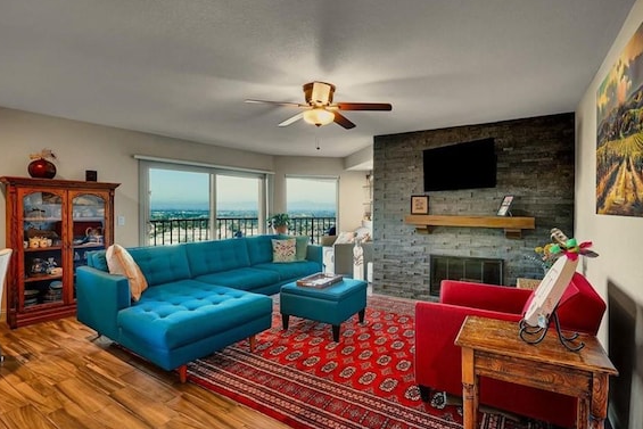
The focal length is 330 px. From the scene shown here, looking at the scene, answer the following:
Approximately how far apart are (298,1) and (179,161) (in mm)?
4053

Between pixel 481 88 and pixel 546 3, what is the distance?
1203 millimetres

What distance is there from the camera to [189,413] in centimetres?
204

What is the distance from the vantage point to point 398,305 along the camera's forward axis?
426 cm

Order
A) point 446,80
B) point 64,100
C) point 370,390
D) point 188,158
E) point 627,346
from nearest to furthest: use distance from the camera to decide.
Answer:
point 627,346
point 370,390
point 446,80
point 64,100
point 188,158

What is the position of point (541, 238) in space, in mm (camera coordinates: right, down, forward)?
(2588, 282, 3792)

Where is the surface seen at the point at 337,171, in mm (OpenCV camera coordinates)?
(348, -914, 6998)

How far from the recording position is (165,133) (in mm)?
4866

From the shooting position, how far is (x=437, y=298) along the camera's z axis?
4389 mm

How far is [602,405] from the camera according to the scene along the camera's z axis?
1.23 meters

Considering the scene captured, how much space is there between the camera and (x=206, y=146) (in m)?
5.60

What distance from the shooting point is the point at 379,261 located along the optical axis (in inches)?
191

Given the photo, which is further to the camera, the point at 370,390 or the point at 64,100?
the point at 64,100

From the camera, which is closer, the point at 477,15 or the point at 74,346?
the point at 477,15

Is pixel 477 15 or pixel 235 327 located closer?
pixel 477 15

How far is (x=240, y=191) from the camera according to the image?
6358 millimetres

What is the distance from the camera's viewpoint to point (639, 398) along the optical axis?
1.56m

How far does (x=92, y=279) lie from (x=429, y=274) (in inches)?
149

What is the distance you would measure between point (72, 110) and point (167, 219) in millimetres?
2026

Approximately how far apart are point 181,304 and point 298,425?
143 centimetres

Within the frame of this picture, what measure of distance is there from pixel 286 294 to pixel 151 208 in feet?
9.63

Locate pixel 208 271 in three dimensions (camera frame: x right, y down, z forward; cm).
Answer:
(-139, 70, 414)

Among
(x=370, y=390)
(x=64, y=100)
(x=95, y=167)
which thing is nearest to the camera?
(x=370, y=390)
